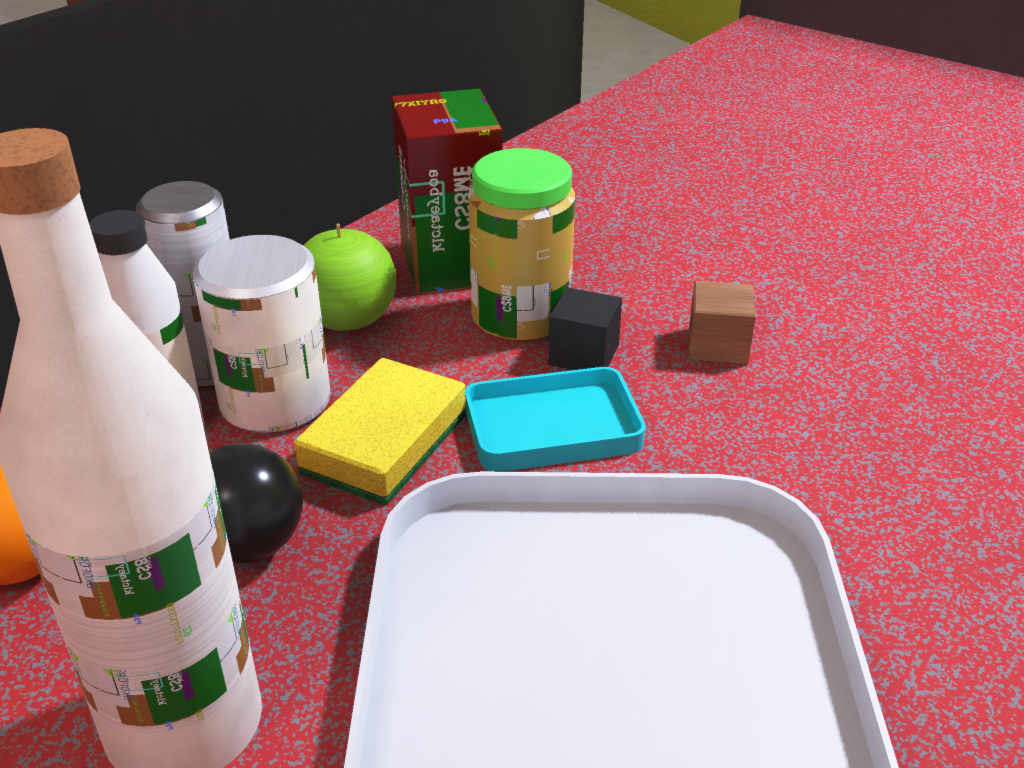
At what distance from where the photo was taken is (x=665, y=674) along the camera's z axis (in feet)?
1.83

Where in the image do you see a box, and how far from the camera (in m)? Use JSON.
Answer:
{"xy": [439, 181], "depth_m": 0.801}

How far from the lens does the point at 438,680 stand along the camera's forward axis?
55.6cm

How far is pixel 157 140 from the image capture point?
1077mm

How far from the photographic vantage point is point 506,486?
0.65m

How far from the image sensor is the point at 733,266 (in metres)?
0.89

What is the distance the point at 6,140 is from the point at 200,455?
0.14m

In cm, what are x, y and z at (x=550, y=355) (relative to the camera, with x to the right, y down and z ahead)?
(2.7, -2.0, 77.4)

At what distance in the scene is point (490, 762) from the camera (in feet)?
1.70

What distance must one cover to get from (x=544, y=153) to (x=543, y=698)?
39.0cm

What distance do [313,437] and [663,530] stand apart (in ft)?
0.71

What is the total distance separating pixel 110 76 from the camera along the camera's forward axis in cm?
101.0

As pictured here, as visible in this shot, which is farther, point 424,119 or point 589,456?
point 424,119

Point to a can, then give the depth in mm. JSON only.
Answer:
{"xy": [263, 332], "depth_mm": 668}

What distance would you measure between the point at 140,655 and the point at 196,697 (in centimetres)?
4.0

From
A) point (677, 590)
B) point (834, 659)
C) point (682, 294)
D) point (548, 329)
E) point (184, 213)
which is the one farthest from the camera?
point (682, 294)

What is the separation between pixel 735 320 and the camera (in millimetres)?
759

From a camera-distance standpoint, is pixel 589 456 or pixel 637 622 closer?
pixel 637 622

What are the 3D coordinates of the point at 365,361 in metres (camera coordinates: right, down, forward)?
(-0.104, -0.016, 0.783)
